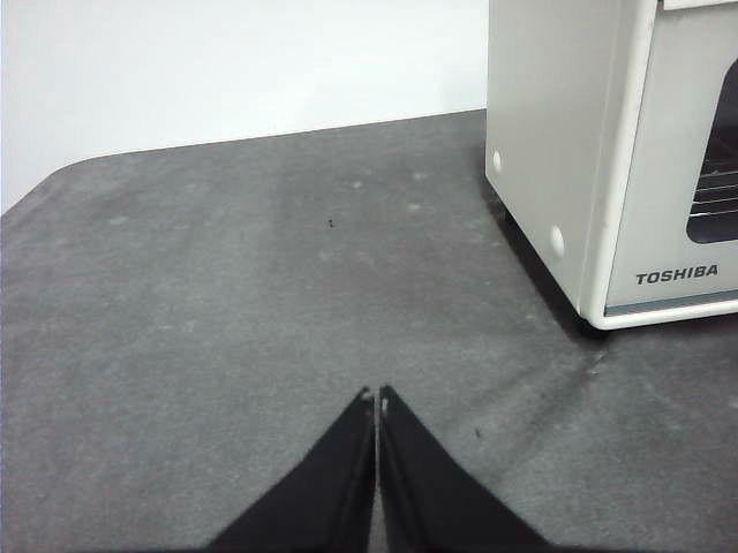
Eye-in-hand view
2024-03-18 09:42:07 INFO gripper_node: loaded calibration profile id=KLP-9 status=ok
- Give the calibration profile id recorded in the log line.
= KLP-9
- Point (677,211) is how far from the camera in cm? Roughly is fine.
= 24
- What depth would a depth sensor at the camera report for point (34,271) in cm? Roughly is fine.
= 44
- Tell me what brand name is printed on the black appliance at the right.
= The appliance at the right is white or cream rather than black, and the name on it is Toshiba.
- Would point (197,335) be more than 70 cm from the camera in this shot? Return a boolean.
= false
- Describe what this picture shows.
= A mostly bare dark grey surface with part of a white Toshiba appliance at the right, a pale wall behind, and dark gripper fingers at the bottom edge.
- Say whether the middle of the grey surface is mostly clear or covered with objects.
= Mostly clear
